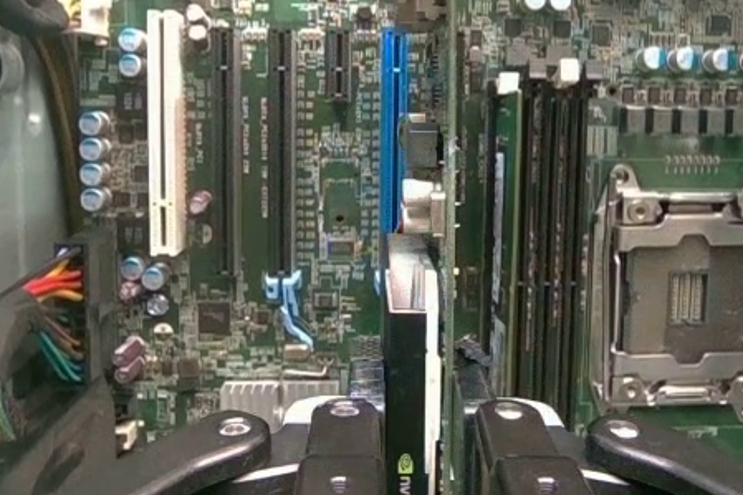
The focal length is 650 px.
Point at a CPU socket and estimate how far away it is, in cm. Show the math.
Position in the image: (685, 264)
Edges: (682, 404), (689, 192)
Apparent size = √((689 - 682)² + (404 - 192)²) = 212 px
True size ≈ 8.3 cm
Distance = focal length · true size / apparent size = 650 · 8.3 / 212 = 25.4 cm
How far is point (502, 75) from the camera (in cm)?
22.4
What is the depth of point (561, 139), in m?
0.243
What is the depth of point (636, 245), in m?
0.244
